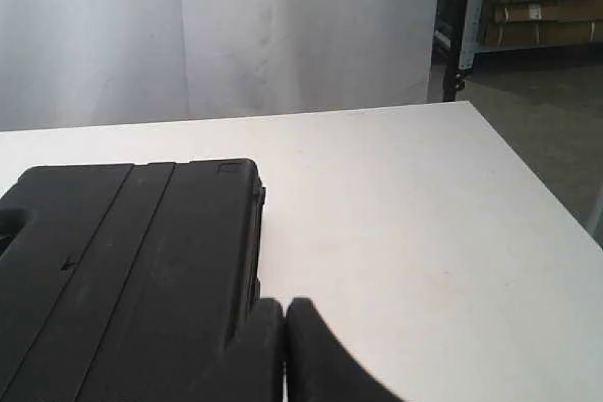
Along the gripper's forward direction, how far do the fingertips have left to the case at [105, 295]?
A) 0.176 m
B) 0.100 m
A
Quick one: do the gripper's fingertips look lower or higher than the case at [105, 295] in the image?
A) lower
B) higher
A
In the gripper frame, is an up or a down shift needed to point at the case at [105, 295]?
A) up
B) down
B
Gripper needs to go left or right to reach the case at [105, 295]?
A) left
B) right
A
